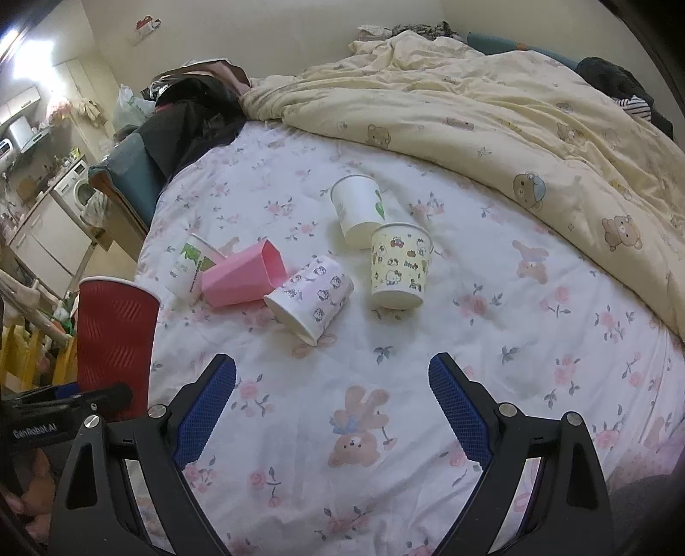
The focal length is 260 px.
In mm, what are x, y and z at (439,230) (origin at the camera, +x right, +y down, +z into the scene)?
(136, -69, 308)

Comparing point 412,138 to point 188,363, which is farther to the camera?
point 412,138

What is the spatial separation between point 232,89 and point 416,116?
0.986 m

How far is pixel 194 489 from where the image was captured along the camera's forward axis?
182 millimetres

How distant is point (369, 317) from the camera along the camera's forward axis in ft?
0.899

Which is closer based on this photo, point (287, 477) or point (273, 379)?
point (287, 477)

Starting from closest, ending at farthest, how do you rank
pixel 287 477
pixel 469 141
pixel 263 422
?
pixel 287 477 → pixel 263 422 → pixel 469 141

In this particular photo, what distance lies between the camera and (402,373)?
23.2 centimetres

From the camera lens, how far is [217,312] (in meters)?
0.320

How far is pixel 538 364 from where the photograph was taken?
18.5cm

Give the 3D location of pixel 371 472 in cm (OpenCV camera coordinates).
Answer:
(3.3, 15.4, 17.4)

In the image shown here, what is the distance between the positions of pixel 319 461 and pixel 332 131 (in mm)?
580

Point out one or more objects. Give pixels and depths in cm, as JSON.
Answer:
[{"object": "yellow duvet", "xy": [514, 119], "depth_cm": 34.4}, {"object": "green-print cup", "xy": [188, 265], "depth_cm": 30.8}, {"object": "patterned white cup", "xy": [310, 300], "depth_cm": 23.5}, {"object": "floral bedsheet", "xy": [470, 342], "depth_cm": 22.9}, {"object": "yellow cartoon cup", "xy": [400, 267], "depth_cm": 23.9}, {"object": "pink square cup", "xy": [244, 277], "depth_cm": 28.1}]

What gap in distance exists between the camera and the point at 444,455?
0.555ft

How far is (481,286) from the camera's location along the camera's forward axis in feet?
0.831

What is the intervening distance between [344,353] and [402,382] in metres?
0.064

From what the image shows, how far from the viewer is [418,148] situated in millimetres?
380

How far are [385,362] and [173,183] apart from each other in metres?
0.663
